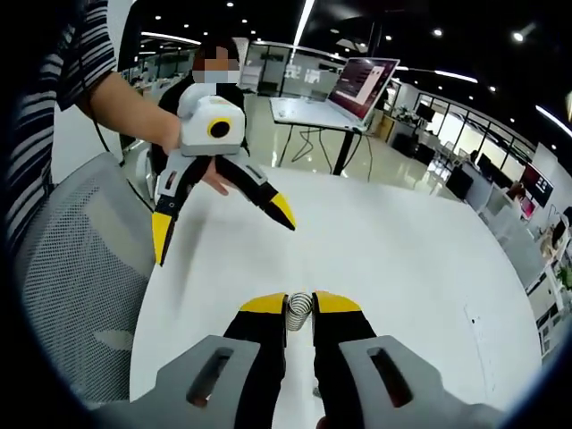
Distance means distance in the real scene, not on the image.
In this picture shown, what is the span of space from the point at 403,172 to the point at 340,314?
12.757 ft

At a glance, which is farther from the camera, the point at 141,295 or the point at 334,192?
the point at 334,192

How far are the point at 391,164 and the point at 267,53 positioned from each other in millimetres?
4494

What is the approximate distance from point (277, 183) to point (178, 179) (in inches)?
11.37

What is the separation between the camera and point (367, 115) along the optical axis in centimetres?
44.1

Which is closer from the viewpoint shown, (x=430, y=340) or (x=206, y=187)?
(x=430, y=340)

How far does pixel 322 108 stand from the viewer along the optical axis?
1.923 feet

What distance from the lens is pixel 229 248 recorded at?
27.8 centimetres

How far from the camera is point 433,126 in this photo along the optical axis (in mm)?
4096

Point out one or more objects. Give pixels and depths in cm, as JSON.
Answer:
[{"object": "coil spring", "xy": [300, 309], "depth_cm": 11.2}]

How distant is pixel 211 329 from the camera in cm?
17.9

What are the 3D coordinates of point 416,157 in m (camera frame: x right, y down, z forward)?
(3.237, -1.435, 4.095)

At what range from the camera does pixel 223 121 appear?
172 millimetres

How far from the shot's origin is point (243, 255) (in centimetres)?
27.6

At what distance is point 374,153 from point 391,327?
3941 mm

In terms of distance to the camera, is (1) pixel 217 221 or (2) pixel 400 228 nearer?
(1) pixel 217 221

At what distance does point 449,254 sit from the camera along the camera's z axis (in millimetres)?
366

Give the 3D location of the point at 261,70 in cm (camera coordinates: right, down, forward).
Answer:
(-92.7, -402.8, 421.6)
